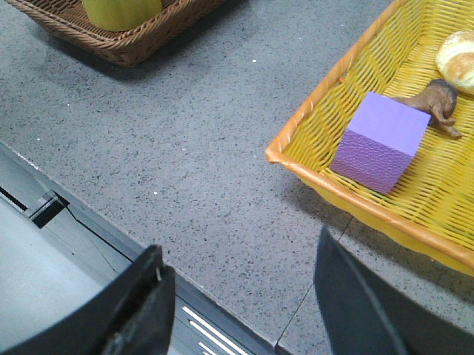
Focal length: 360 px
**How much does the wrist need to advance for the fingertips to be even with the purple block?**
8.3 in

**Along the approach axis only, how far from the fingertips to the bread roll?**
13.6 in

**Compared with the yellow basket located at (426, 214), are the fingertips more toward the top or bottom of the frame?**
Bottom

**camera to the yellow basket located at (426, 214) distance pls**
13.3 in

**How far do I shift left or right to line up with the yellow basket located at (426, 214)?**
Right: 6.8 in

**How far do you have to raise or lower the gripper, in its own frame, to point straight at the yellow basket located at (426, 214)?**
Down: 3.4 in

